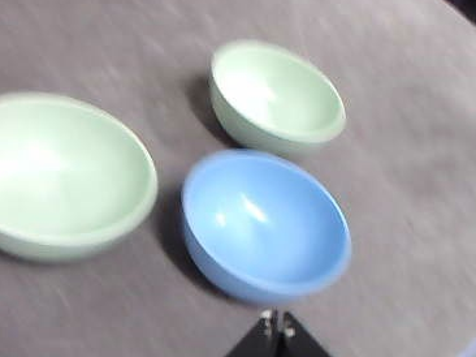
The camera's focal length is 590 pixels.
left or right of the jaws: the green bowl at x=47, y=176
Reply in plain English.
Answer: From what I can see, left.
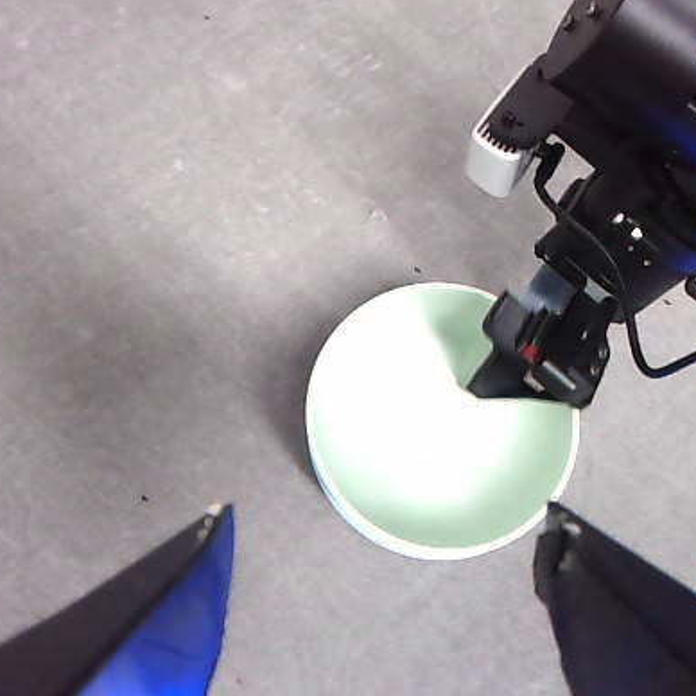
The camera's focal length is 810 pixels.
left or right of the jaws: the green bowl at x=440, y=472
Reply in plain English.
Answer: From what I can see, right.
